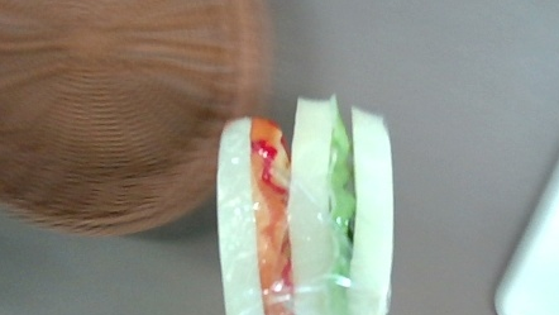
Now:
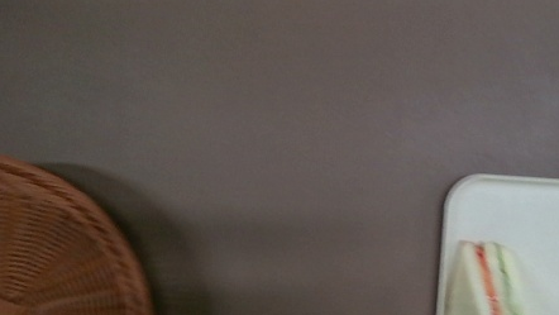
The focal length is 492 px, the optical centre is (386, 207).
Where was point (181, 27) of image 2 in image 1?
out of view
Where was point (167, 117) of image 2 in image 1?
out of view
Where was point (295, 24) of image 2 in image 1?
out of view
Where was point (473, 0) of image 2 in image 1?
out of view
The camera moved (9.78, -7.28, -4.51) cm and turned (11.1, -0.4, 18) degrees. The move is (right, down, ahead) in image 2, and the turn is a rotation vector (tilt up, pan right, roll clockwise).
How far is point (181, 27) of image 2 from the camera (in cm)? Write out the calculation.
In image 1: out of view, so can't triangulate
Depth ≈ 45.1 cm
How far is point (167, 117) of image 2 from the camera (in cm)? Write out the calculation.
In image 1: out of view, so can't triangulate
Depth ≈ 45.5 cm
